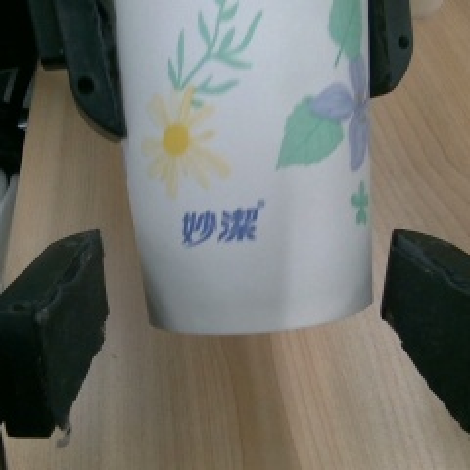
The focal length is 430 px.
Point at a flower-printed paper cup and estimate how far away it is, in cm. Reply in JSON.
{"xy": [243, 69], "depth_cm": 9.1}
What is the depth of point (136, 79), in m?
0.100
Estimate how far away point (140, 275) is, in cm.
22.4
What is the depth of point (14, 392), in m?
0.068
